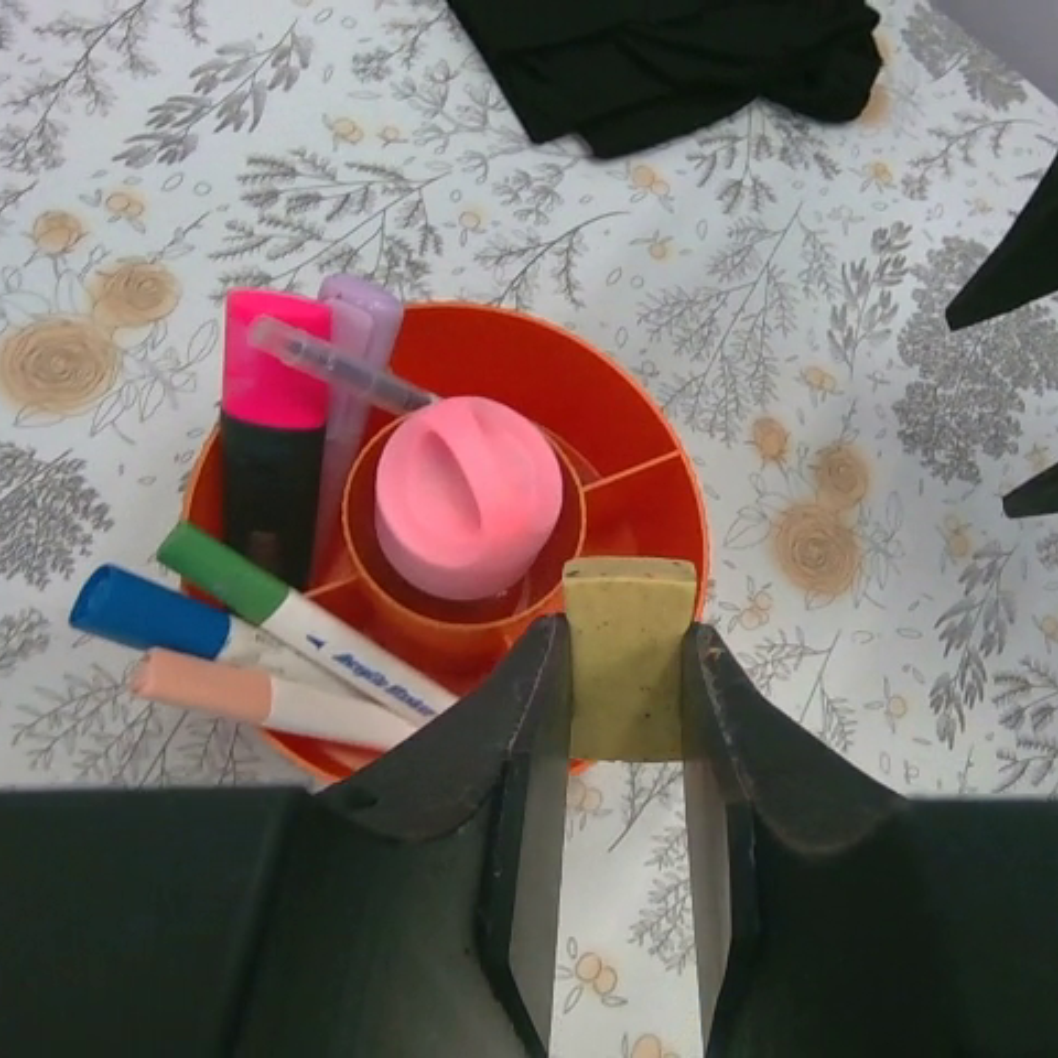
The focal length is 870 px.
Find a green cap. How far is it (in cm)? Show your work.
Pixel: (192, 552)
Endpoints: (168, 537), (276, 609)
Apparent size = sqrt((276 - 168)^2 + (609 - 537)^2) = 130 px
True size ≈ 3.0 cm
Depth = focal length * true size / apparent size = 870 * 3.0 / 130 = 20.1 cm
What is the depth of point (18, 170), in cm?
33.5
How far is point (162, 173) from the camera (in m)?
0.352
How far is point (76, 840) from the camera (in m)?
0.032
